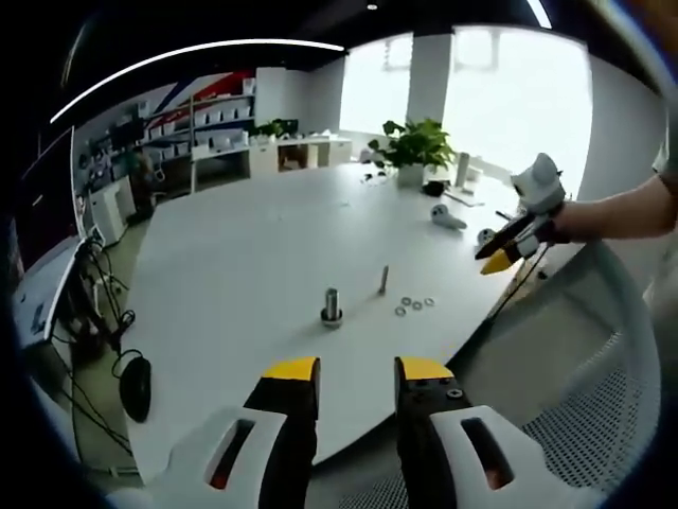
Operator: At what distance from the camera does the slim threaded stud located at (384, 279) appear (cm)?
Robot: 39.7 centimetres
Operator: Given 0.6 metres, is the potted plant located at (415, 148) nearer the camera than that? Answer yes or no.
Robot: no
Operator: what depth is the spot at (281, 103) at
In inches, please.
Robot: 161.8 inches
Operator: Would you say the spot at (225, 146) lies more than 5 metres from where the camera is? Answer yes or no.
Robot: no
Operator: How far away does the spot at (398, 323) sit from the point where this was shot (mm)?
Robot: 358 millimetres
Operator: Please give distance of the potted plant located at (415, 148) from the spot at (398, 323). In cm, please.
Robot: 85.0 centimetres
